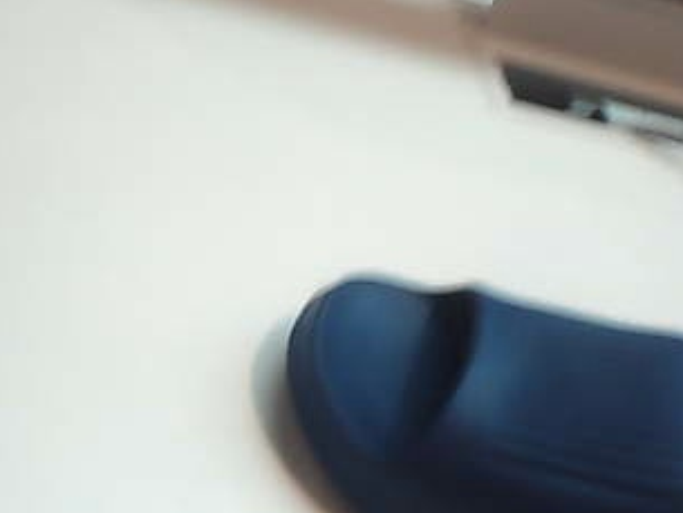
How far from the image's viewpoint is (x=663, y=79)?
723mm

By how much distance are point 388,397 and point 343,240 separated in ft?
0.419

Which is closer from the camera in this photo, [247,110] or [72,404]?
[72,404]

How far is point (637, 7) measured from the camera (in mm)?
689

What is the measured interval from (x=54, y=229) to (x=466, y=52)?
0.344 metres

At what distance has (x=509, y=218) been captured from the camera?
51.6cm

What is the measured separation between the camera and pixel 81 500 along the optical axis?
308 mm

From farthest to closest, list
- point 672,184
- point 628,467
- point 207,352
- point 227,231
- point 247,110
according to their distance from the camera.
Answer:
point 672,184 → point 247,110 → point 227,231 → point 207,352 → point 628,467

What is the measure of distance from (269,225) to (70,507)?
6.95 inches

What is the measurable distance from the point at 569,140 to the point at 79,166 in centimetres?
30.2

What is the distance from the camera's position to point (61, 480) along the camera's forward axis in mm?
312

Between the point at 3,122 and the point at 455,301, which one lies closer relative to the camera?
the point at 455,301

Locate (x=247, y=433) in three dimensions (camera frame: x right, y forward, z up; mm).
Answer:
(-33, 350, -61)

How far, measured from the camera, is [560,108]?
63.8cm

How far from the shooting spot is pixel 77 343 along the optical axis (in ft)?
1.177

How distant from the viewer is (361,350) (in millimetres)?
353

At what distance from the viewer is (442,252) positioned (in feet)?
1.553

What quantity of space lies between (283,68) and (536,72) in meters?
0.191

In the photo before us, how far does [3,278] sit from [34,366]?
1.80 inches

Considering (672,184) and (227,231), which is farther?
(672,184)

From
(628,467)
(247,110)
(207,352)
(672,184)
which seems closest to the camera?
(628,467)

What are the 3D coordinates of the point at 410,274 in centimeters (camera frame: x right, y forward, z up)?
(3.1, 45.2, -0.8)

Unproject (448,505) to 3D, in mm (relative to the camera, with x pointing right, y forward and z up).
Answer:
(33, 314, -77)
